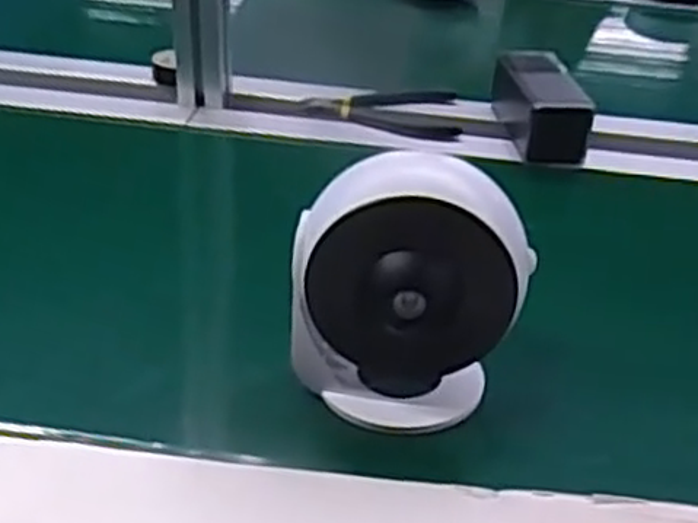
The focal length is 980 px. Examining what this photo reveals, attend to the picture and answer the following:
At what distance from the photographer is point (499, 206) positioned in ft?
1.64

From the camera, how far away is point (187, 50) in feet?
2.77

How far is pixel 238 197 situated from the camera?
0.96m

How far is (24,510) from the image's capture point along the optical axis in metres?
0.44

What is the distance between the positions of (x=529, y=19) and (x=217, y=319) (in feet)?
2.31

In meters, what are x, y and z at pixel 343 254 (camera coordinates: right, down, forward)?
(-0.002, -0.003, 0.479)

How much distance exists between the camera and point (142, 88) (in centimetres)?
90.4

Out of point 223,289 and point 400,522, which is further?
point 223,289

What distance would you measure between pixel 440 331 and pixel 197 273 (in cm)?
49.9

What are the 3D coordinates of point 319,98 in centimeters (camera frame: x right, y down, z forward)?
(-2.5, -14.3, 87.9)

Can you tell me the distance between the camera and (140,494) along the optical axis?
44.4 centimetres

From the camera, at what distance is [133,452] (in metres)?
0.47

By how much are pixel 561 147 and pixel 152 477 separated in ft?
1.60

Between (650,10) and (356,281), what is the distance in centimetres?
94.4

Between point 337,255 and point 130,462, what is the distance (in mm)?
139

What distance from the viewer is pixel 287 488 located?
451mm

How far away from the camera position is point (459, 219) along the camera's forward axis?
0.47m

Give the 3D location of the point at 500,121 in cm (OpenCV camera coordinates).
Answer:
(13.6, -12.4, 88.4)

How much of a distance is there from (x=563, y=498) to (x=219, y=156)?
57.2 cm
